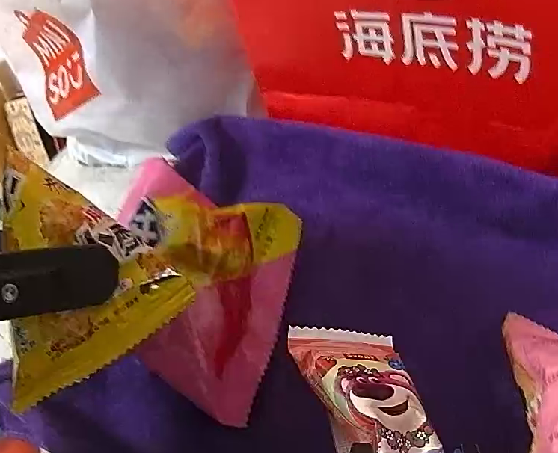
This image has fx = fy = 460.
**Question:** Check if the spot at (x=339, y=272) is closer to camera than the spot at (x=316, y=132). Answer yes or no.
**Answer:** yes

**Question:** Quick one: how much further out is the spot at (x=447, y=44) than the spot at (x=416, y=411)? Say it as you would aloud.
**Answer:** seventy-seven millimetres

**Question:** how far the spot at (x=259, y=362) from the spot at (x=316, y=132)
Say it as you would aloud.
**Answer:** one hundred thirty-one millimetres

**Question:** Using depth, how far is the spot at (x=339, y=272) from the spot at (x=396, y=146)? Say it as you would aloud.
**Answer:** seventy millimetres

**Question:** Please report the distance between the lens and the spot at (x=399, y=271). Say it as you would aloud.
**Answer:** two hundred six millimetres

**Question:** Need depth of the spot at (x=396, y=146) from the camera. Say it as you would aloud.
**Answer:** two hundred twenty-six millimetres

**Question:** distance camera the spot at (x=259, y=362)
Say it as you would aloud.
**Answer:** one hundred eighty-nine millimetres

**Question:** How far are the spot at (x=416, y=411) and the spot at (x=447, y=44) from each other? Say it as you would aloud.
**Answer:** one hundred fifty-six millimetres

